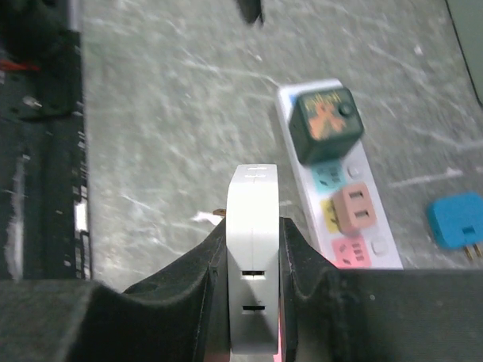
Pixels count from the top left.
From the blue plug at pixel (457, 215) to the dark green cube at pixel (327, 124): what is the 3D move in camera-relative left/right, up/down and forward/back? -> left: 157 mm, up: 90 mm, back: 66 mm
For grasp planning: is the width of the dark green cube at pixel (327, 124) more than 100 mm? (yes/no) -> no
